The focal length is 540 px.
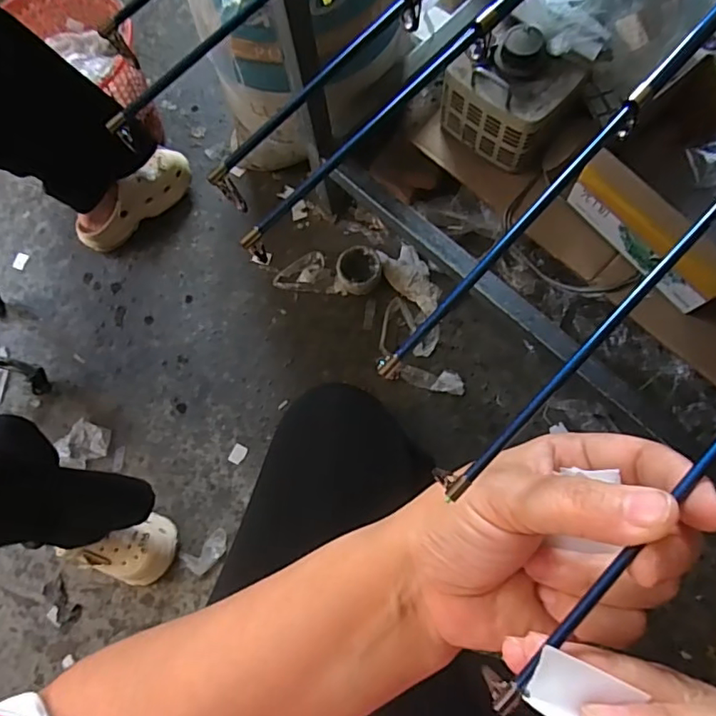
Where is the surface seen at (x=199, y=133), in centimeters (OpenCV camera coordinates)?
(-34.7, -49.1, 118.2)

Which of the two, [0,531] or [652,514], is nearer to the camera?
[652,514]

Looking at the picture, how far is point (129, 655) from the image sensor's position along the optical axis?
0.250m

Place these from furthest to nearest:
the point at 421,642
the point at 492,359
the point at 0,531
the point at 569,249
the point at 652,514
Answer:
the point at 492,359
the point at 569,249
the point at 0,531
the point at 421,642
the point at 652,514

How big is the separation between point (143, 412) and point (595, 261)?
84.5 cm

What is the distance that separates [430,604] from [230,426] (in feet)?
2.743

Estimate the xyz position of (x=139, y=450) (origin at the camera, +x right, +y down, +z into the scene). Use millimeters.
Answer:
(-403, 170, 996)

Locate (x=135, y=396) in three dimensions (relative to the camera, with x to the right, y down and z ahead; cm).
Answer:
(-42.3, 7.4, 102.5)

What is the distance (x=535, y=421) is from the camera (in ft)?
3.215

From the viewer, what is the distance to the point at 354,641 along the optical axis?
21.6 cm

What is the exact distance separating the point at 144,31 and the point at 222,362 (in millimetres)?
810

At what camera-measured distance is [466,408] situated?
0.987 m

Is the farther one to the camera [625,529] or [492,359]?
[492,359]

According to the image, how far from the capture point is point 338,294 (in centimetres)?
104.3

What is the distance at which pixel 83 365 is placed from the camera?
1043 mm

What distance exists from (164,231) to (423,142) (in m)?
0.558

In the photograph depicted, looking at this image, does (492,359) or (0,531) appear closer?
(0,531)

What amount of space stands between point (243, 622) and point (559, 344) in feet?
2.281

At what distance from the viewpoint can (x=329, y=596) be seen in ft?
0.728

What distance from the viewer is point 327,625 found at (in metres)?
0.218

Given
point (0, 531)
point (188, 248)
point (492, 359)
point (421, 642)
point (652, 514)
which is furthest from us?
point (188, 248)

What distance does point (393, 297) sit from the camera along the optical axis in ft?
3.410

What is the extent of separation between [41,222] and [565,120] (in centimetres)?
104.6
